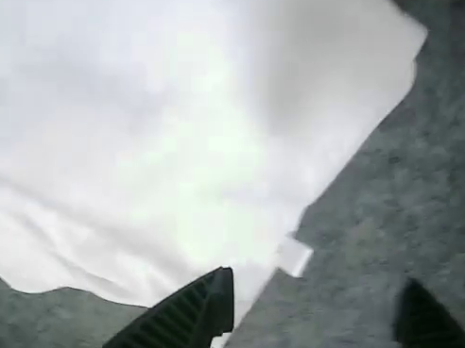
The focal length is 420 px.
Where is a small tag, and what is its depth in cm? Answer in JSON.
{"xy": [293, 256], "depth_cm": 21.3}
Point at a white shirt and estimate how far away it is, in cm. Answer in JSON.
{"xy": [169, 128], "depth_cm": 18.6}
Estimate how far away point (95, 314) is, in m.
0.231
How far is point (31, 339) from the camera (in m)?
0.240
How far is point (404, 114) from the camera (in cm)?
18.1
